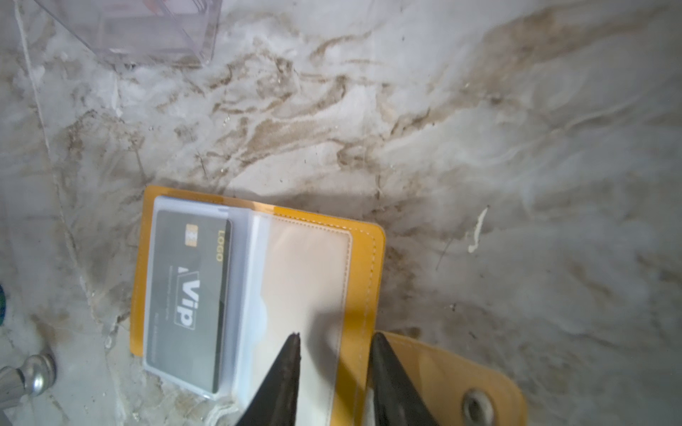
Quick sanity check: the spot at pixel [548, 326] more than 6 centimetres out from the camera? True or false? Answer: true
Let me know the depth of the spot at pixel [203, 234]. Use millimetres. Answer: ~126 millimetres
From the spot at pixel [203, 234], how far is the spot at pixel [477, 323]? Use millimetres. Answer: ~135 millimetres
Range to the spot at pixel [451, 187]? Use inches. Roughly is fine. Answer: ~4 inches
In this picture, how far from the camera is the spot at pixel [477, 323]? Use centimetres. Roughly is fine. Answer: ~10 centimetres
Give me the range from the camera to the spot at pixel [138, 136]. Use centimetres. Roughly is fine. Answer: ~17 centimetres
